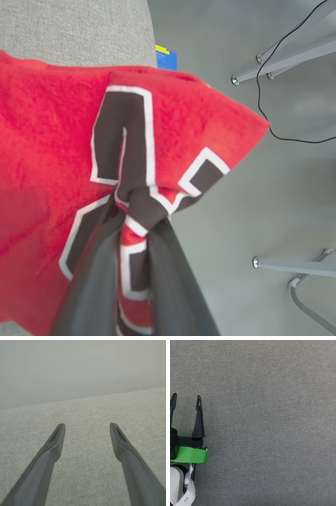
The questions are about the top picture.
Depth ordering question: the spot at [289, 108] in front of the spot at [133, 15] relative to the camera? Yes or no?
No
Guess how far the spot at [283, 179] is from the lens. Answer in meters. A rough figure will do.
1.2 m
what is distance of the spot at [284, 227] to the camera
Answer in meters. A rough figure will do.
1.2 m
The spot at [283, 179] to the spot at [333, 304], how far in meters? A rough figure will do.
0.7 m
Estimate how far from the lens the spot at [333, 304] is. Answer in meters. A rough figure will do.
1.2 m
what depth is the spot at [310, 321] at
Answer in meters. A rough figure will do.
1.2 m
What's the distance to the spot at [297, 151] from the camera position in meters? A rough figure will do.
1.2 m
